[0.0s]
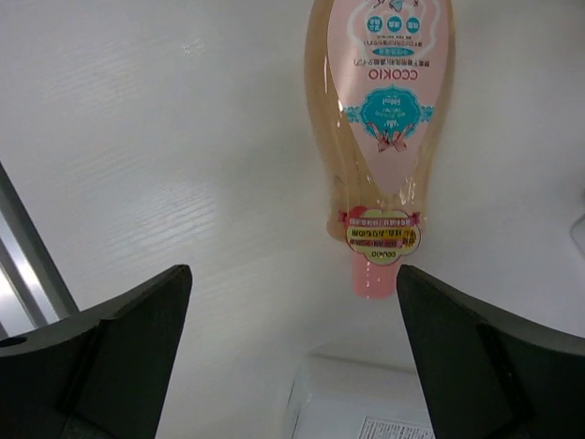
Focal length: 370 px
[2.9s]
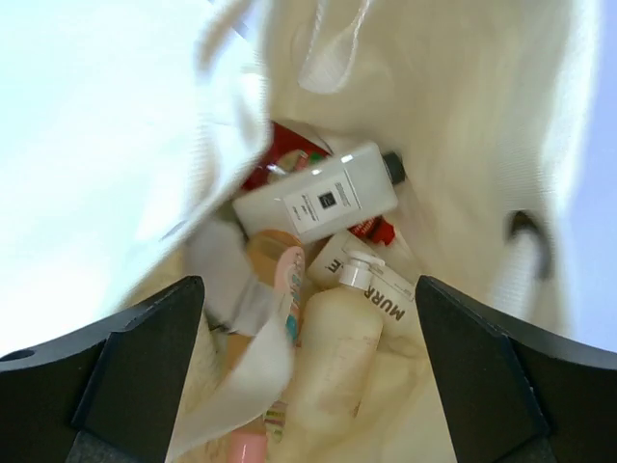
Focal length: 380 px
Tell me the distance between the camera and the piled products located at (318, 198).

Approximately 0.390m.

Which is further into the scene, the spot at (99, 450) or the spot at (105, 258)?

The spot at (105, 258).

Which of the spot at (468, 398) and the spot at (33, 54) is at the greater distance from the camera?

The spot at (33, 54).

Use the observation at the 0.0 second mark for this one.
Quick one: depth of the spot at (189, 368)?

Approximately 0.277m.

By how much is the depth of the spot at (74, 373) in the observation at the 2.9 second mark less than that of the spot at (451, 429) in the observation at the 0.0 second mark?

0.024m.

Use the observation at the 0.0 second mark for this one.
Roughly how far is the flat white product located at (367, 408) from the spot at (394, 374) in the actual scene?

Approximately 0.043m.

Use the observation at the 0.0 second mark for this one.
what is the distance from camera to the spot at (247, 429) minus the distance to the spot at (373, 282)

Approximately 0.059m.

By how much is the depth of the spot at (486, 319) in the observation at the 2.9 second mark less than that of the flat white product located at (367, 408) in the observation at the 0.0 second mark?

0.148m.

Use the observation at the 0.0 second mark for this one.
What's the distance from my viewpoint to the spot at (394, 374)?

Approximately 0.277m.

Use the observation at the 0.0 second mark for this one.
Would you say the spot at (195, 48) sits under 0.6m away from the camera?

Yes.

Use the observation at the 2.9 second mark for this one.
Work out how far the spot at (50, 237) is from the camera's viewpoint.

Approximately 0.388m.

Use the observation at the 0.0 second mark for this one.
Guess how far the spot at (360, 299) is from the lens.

Approximately 0.275m.

